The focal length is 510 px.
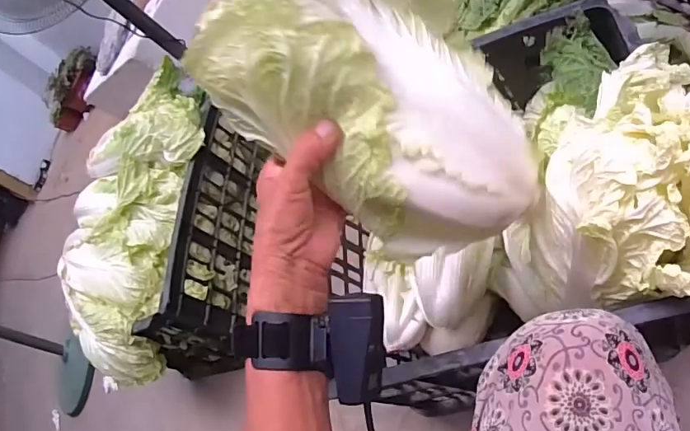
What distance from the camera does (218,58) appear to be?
12.32 inches

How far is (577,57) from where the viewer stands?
0.463m

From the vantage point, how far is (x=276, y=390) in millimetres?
303

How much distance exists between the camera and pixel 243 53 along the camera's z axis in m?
0.309

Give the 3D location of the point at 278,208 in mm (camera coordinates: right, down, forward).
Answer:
(-43, -5, 325)

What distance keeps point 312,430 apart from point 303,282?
0.306 ft

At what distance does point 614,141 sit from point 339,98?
0.183 m

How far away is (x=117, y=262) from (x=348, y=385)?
0.581 m

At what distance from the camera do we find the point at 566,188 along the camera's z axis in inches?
12.88

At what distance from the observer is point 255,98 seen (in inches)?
12.76

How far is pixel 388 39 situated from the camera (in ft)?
1.116

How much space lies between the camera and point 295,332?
0.314 meters

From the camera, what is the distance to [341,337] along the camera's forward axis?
12.28 inches

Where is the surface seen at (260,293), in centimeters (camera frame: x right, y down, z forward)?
(-5.6, 4.7, 32.4)

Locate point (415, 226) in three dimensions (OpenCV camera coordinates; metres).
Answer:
(0.052, 0.008, 0.371)
